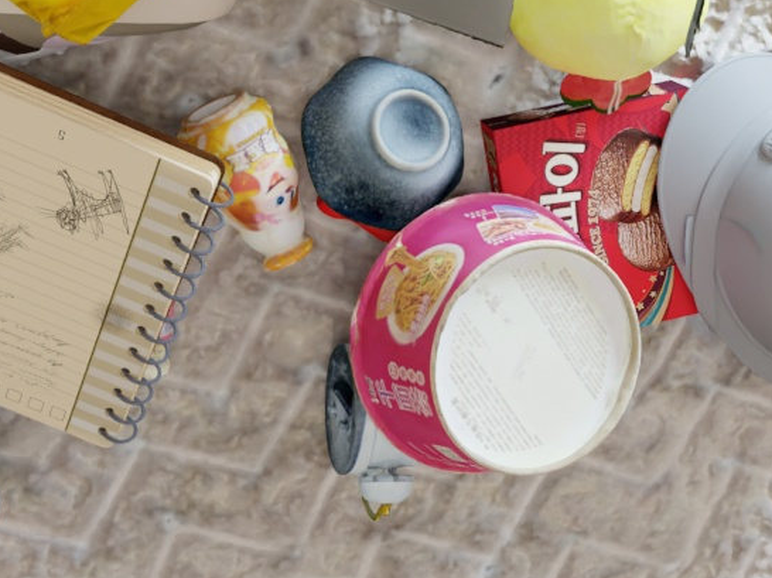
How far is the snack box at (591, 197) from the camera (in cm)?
85.6
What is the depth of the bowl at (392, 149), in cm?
79.1
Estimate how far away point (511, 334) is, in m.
0.74
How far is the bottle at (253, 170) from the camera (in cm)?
79.7
